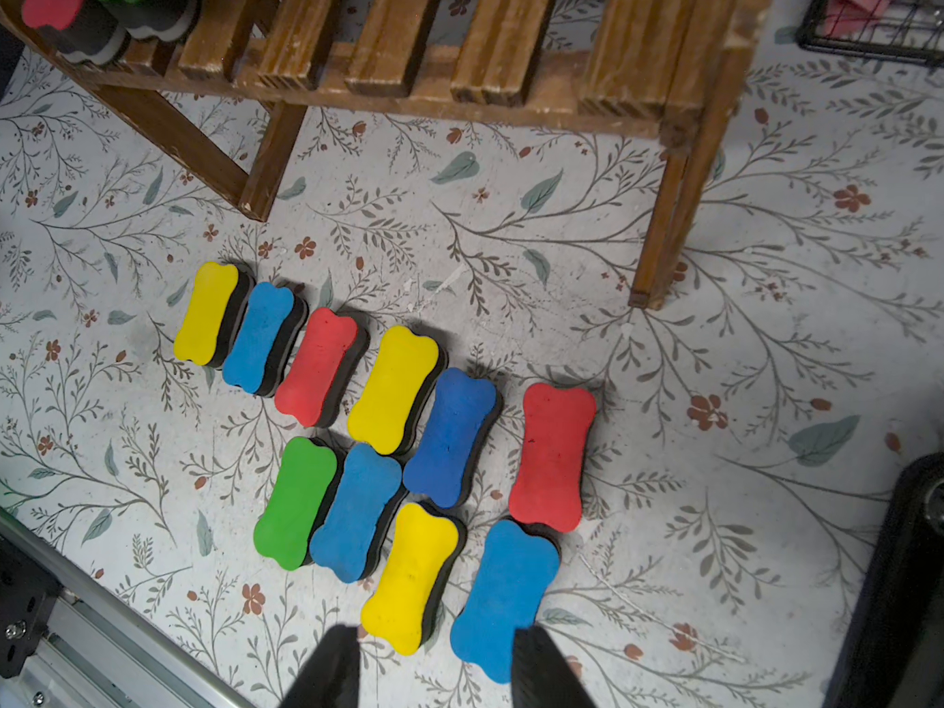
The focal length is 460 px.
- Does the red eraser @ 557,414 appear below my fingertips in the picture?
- No.
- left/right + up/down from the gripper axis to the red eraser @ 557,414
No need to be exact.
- Right 6 centimetres / down 3 centimetres.
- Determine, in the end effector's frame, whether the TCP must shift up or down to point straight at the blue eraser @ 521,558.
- Down.
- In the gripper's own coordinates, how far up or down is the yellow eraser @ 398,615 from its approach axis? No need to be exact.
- Down 13 centimetres.
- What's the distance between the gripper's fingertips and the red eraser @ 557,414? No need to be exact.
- About 17 centimetres.
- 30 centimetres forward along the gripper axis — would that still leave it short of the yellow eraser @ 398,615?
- No.
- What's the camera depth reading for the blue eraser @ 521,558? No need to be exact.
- About 24 centimetres.
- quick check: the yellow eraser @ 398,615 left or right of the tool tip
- Left.
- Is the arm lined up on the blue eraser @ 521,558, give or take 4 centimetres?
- No.
